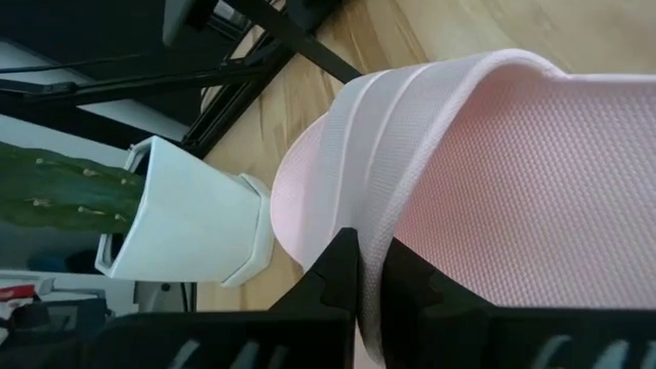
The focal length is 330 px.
Q1. Looking at this photo, what's the depth of pixel (71, 125)? In centimeters, please.
A1. Its depth is about 46 centimetres.

Q2. distance camera pixel (64, 40)
In centimeters, please.
A2. Around 233 centimetres.

Q3. What depth does the camera see pixel (469, 16) at? In centimeters, please.
A3. It's 25 centimetres away.

Q4. Estimate the distance from the camera to pixel (637, 250). In centimeters, please.
A4. That's 12 centimetres.

Q5. Report the depth value at pixel (241, 222). In centimeters, please.
A5. Somewhere near 33 centimetres.

Q6. What's the depth to pixel (341, 129)? In centimeters, please.
A6. 14 centimetres.

Q7. So how far is pixel (637, 250) from pixel (49, 325)? In centimeters, please.
A7. Around 274 centimetres, point to point.

Q8. Tell me the distance between the camera and pixel (49, 325). In centimeters, please.
A8. 199 centimetres or so.

